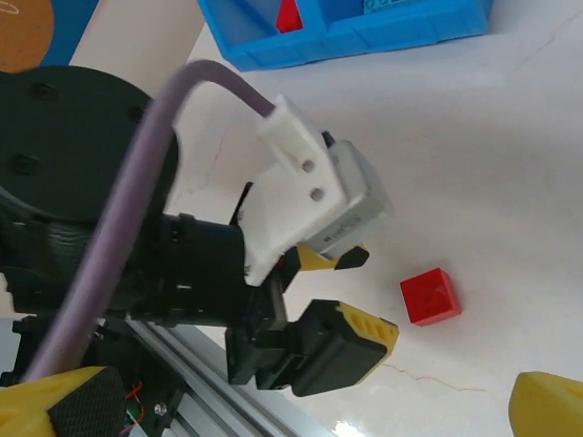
Work out how much the end effector should move sideways and vertically to point at the tray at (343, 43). Answer in cm.
Answer: Right 2.7 centimeters / up 6.5 centimeters
Report the depth value at the tray. Answer in cm.
Answer: Approx. 39.3 centimeters
